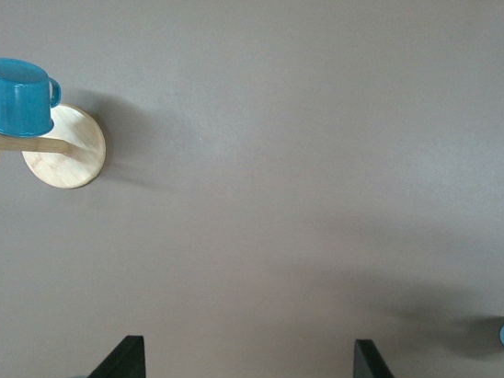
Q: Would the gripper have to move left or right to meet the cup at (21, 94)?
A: Aligning the TCP with the cup at (21, 94) requires a shift to the left.
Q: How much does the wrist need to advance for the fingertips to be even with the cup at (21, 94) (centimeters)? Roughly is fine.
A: The forward offset of the cup at (21, 94) from the gripper's fingertips along the approach axis is 26 centimeters.
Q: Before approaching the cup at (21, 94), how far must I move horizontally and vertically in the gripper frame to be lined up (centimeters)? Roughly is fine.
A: To center the cup at (21, 94) on the tool axis, the gripper moves 28 centimeters left and 19 centimeters up.
